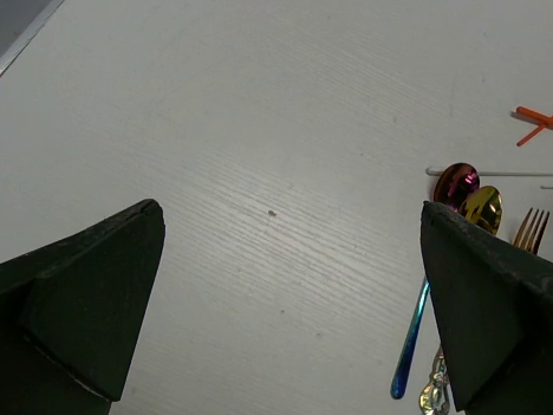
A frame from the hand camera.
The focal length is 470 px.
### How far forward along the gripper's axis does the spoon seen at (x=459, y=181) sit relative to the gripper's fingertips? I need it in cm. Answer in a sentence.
Moving straight along its axis, the tool tip reaches the level of the spoon seen at (x=459, y=181) after 16.8 centimeters.

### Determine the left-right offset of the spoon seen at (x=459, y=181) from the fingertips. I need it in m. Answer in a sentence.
The off-center distance of the spoon seen at (x=459, y=181) from the gripper centerline is 0.141 meters to the right.

